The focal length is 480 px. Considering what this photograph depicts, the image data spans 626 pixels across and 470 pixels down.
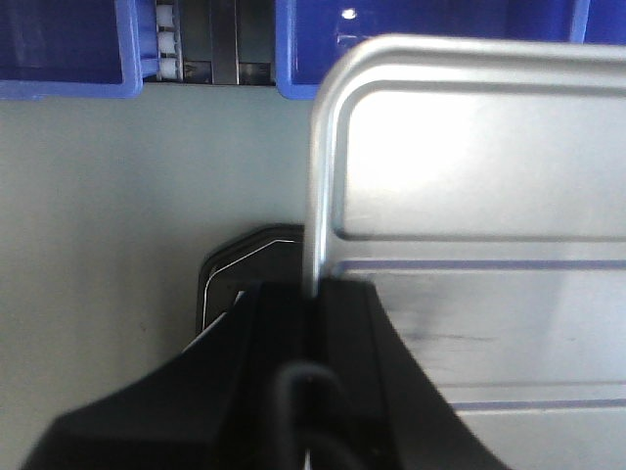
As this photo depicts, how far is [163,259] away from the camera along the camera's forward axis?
0.985m

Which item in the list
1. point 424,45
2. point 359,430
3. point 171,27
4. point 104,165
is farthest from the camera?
point 104,165

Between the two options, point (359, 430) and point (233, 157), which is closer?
point (359, 430)

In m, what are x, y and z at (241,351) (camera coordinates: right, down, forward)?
(-0.011, 0.025, 0.088)

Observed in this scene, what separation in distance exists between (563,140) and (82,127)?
3.049 ft

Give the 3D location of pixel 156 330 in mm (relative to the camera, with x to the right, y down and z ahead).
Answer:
(-307, 248, 1027)

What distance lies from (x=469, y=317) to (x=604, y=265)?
0.133ft

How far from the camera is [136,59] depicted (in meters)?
0.577

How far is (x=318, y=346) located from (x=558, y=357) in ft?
0.291

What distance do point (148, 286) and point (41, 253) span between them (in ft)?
0.772

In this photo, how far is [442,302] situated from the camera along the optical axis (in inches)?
5.10

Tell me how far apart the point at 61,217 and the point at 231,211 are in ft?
1.073

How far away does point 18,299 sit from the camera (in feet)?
3.194

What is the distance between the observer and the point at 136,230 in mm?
952

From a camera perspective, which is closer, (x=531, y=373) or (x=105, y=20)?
(x=531, y=373)

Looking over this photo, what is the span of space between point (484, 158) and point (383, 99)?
0.030 metres

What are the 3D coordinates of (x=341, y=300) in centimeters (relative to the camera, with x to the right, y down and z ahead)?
(0.9, 2.0, 11.0)

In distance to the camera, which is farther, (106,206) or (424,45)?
(106,206)

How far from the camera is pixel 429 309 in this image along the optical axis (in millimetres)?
130

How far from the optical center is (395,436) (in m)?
0.068

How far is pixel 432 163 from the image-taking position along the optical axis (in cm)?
11.8

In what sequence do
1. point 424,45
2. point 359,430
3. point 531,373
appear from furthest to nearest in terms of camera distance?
point 531,373 > point 424,45 > point 359,430

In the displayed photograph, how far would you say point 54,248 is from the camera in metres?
0.995
